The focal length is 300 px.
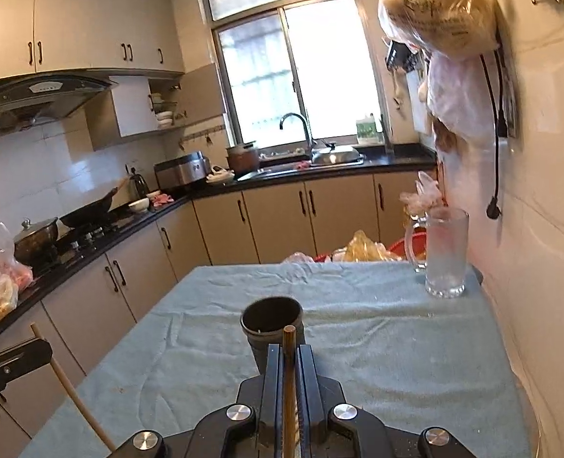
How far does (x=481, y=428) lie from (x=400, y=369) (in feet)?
0.481

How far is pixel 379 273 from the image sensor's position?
0.608m

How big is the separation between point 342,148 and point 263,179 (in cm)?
51.3

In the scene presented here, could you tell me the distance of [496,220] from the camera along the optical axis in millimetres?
616

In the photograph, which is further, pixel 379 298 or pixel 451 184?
pixel 451 184

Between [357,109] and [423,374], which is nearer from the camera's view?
[423,374]

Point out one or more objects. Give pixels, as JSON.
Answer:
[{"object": "hanging plastic bag", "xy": [440, 3]}]

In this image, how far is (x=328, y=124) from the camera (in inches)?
80.18

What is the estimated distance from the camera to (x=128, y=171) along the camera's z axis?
6.421ft

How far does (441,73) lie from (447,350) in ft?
1.994

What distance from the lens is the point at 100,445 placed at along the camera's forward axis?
28.1 cm

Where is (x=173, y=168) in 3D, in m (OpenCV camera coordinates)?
(-0.661, -0.387, 1.745)

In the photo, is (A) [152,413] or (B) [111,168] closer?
(A) [152,413]

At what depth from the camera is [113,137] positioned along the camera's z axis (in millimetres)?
1568

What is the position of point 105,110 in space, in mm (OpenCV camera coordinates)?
(-1074, -779, 1512)

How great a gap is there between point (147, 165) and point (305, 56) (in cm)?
143.6

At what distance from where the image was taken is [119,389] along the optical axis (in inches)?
15.43

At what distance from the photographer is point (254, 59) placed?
6.730ft
